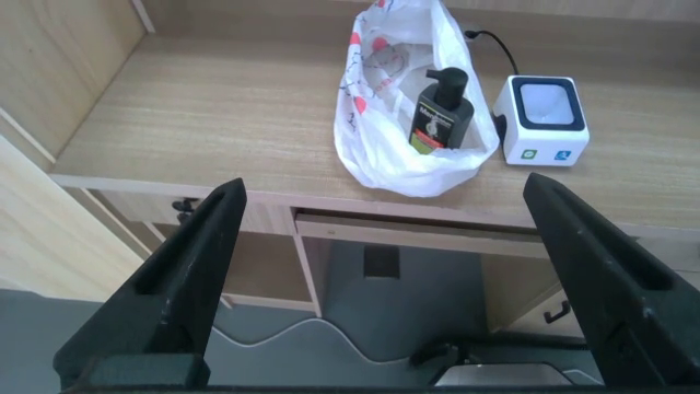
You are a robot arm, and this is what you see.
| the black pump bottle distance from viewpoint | 41.8 centimetres. |
